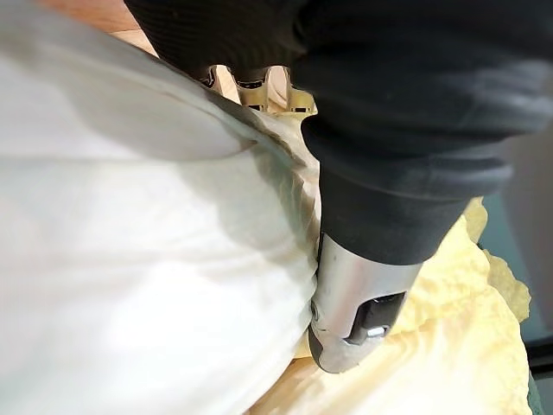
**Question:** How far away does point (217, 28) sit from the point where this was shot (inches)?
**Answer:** 2.9

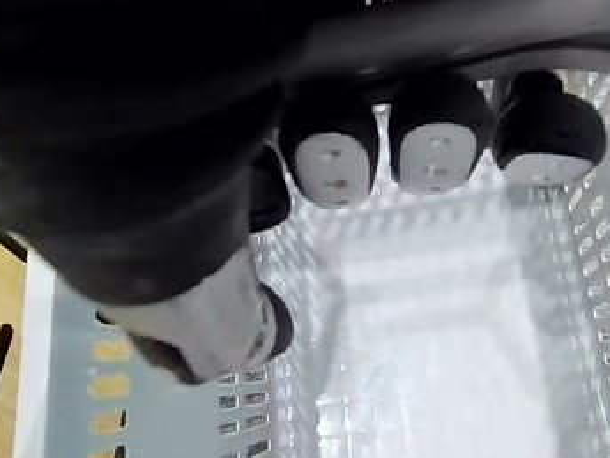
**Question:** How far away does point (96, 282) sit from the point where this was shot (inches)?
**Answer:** 2.7

